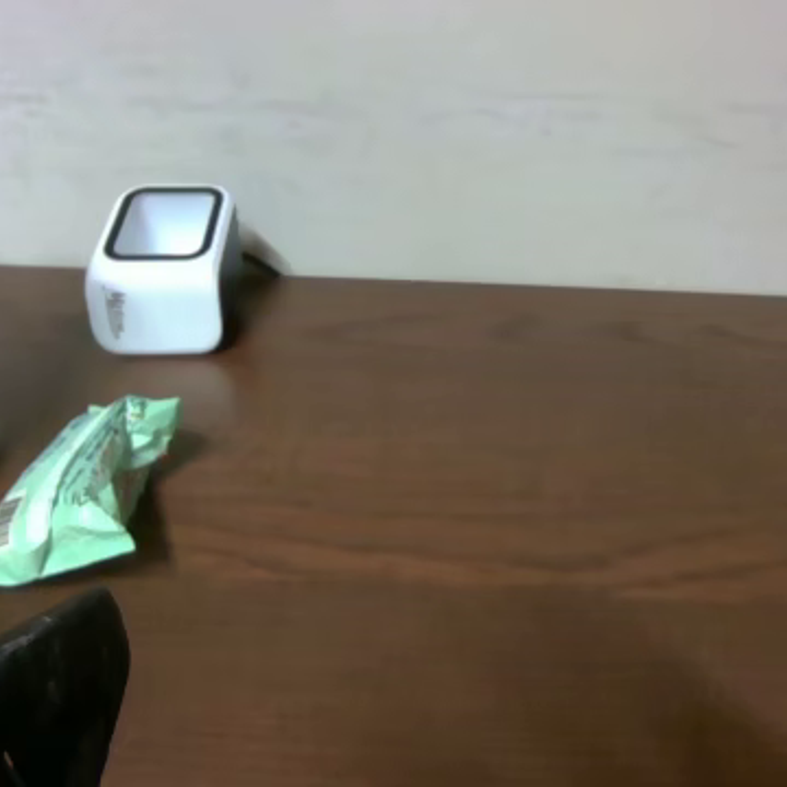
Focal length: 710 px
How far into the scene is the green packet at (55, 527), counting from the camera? about 298 millimeters
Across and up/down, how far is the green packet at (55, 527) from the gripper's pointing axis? left 178 millimeters, down 105 millimeters
